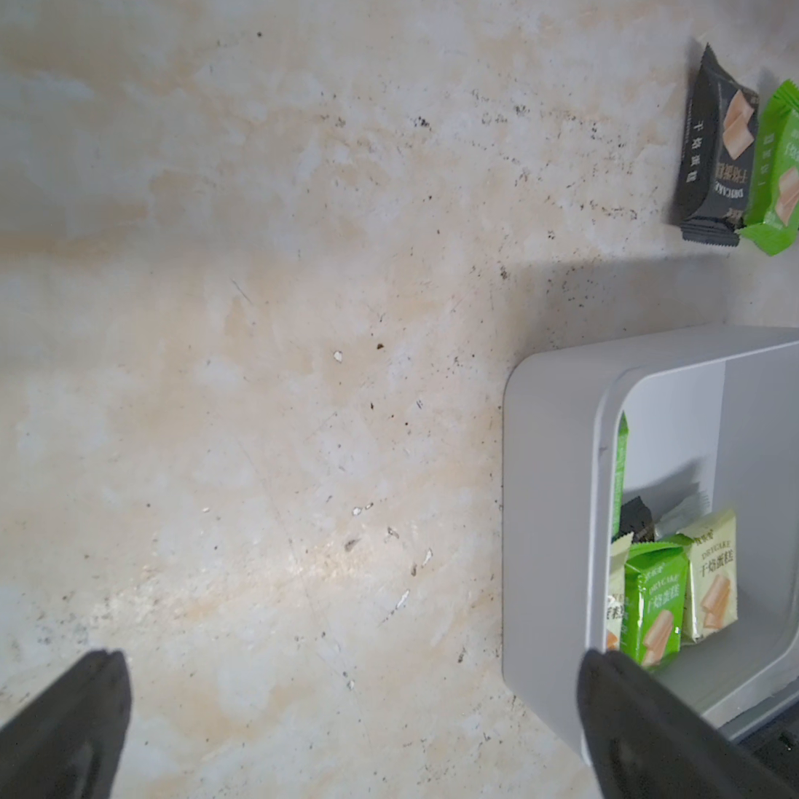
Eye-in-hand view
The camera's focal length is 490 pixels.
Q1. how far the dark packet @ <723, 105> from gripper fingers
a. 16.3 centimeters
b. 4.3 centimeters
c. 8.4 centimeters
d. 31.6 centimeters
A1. d.

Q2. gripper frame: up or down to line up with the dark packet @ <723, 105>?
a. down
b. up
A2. b.

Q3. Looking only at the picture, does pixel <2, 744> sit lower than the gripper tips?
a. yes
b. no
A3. a.

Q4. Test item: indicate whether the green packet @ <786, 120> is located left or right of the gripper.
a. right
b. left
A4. a.

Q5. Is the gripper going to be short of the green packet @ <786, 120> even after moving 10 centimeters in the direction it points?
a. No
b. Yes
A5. b.

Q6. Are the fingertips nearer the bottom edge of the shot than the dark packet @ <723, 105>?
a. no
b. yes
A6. b.

